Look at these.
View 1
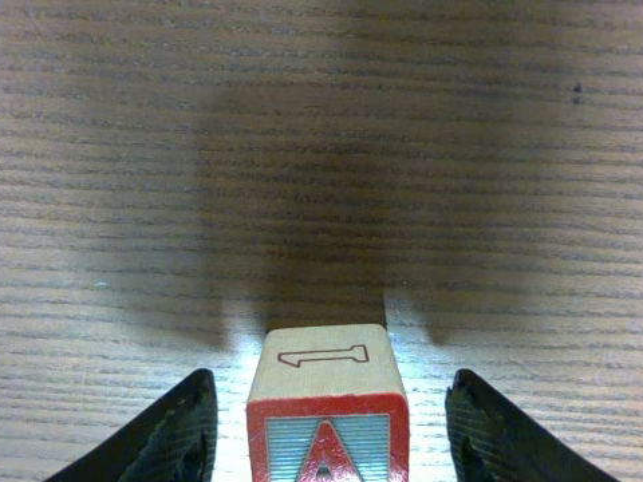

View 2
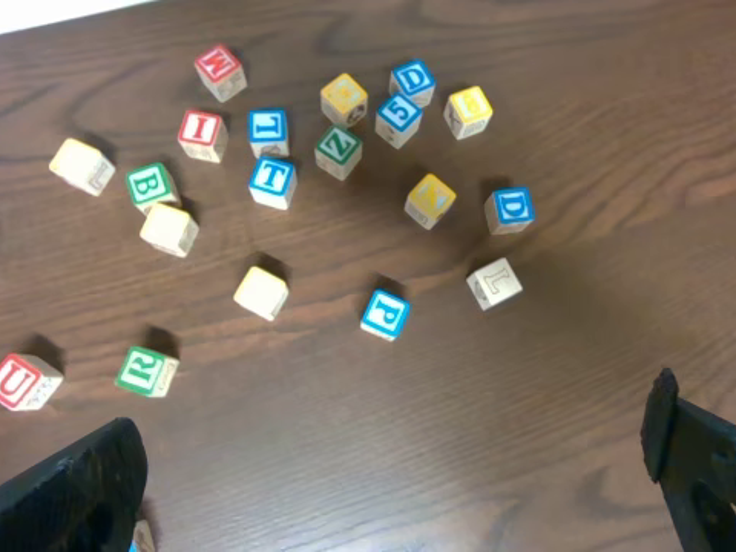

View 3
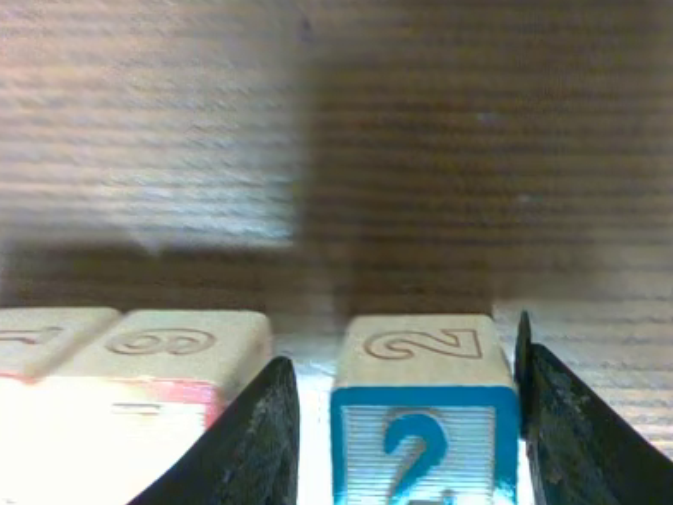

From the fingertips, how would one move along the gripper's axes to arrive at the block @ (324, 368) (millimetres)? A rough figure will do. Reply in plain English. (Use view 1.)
Looks like 0 mm right, 11 mm up and 4 mm back.
